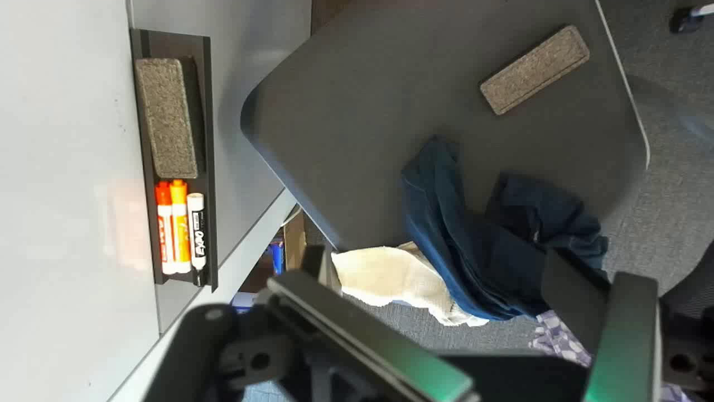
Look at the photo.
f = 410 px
the depth at point (410,211)?
=> 24.6 in
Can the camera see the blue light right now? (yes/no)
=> no
Find the depth of point (652,62).
=> 40.2 in
